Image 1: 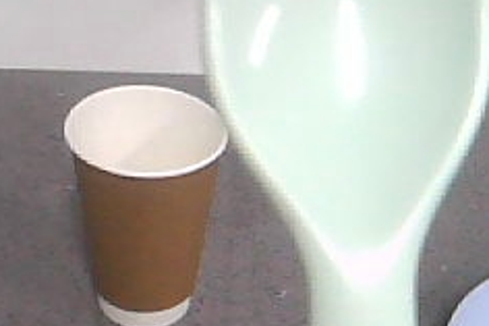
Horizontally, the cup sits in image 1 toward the left.
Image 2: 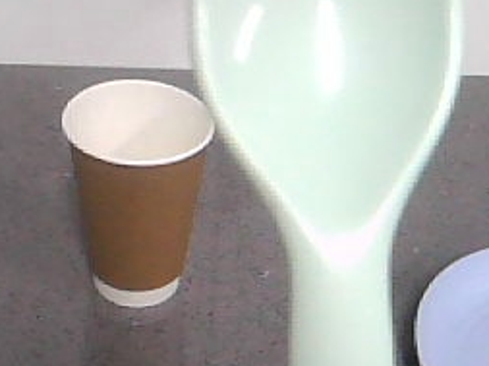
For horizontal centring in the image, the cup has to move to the right.
